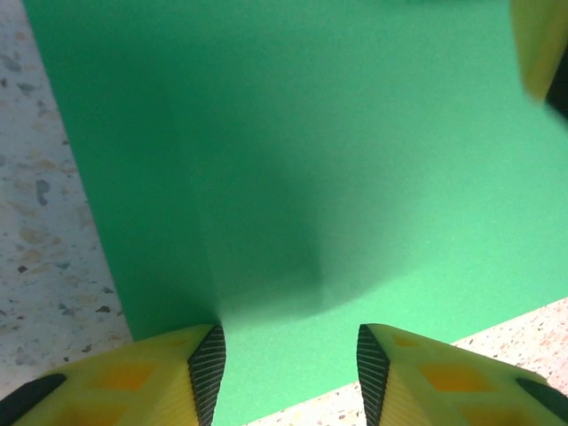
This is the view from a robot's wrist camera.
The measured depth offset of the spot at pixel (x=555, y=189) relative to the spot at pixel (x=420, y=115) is 3 centimeters.
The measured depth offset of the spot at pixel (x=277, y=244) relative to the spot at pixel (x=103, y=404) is 3 centimeters.
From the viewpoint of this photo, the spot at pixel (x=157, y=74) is 6 centimeters away.
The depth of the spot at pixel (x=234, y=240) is 8 centimeters.
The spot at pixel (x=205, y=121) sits 7 centimeters from the camera.
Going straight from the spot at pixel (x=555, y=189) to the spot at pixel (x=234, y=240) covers 11 centimeters.
